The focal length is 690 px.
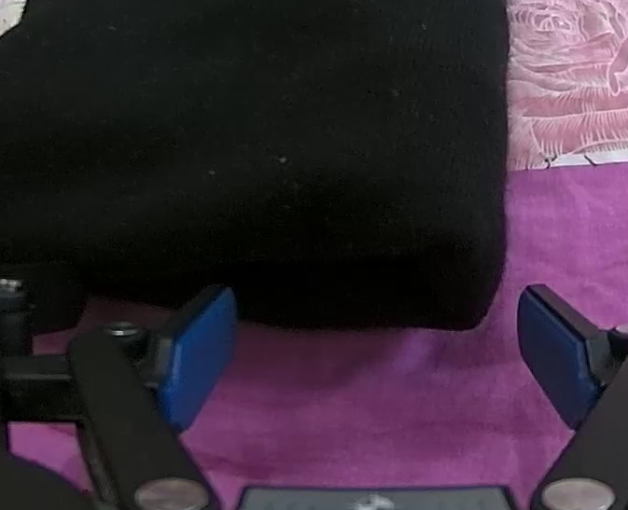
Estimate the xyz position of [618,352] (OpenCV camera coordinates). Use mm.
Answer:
(43, 15, 92)

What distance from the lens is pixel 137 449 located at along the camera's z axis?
69 millimetres

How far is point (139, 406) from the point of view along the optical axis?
0.251ft

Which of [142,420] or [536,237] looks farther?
[536,237]

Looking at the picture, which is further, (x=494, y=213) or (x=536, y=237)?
(x=536, y=237)

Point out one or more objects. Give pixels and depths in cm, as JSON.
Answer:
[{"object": "black garment", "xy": [245, 107], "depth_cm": 19.1}]

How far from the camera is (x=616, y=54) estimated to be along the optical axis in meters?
0.239

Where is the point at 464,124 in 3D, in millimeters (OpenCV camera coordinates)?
(37, -32, 167)

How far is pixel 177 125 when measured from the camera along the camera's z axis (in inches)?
7.73

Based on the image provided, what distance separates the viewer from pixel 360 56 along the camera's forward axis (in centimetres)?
18.4

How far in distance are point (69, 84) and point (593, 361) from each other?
0.183 m

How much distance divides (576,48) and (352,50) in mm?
111

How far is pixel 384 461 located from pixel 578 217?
0.093 m

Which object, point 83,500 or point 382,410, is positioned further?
point 382,410

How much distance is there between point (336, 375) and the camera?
18.3 cm

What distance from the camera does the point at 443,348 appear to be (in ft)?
0.594

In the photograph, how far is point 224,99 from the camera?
7.74 inches

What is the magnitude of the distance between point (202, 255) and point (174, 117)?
0.149 ft
